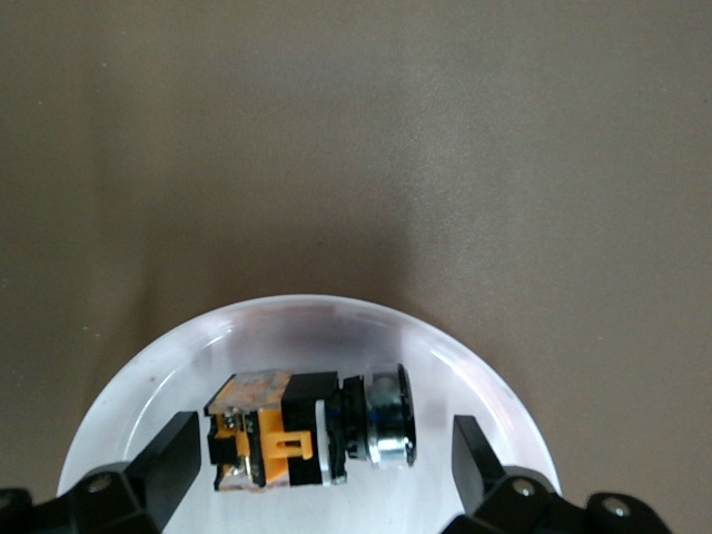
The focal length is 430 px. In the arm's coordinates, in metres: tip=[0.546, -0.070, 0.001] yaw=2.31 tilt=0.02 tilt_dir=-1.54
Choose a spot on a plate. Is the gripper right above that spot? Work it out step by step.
Plate: at (300, 333)
Going straight down, the gripper lands at: (330, 425)
Error right in the image ≈ -0.010 m
Error up in the image ≈ 0.036 m
Image right, in the arm's axes = (cos(yaw), sin(yaw)) = (cos(2.31), sin(2.31)) = (-0.674, 0.739)
Image up, in the arm's axes = (-sin(yaw), cos(yaw)) = (-0.739, -0.674)
Move = error right × image right + error up × image up = -0.010 × (-0.674, 0.739) + 0.036 × (-0.739, -0.674) = (-0.020, -0.032) m
Target = tip + move = (0.546, -0.070) + (-0.020, -0.032) = (0.526, -0.102) m
Length of the move = √((-0.020)² + (-0.032)²) = 0.038 m
Lined up (within 0.02 m)? 0.038 ≥ 0.02, so no
